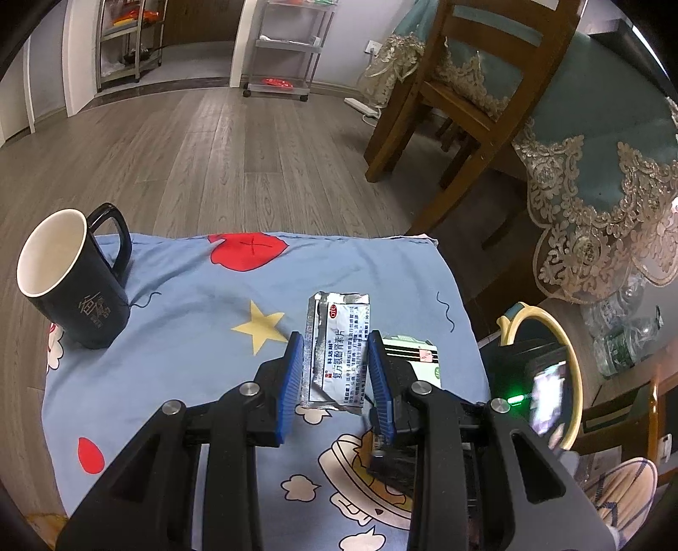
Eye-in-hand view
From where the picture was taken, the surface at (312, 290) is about 280 millimeters away.
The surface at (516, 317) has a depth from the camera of 310 millimeters.
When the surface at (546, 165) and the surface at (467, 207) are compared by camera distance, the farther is the surface at (467, 207).
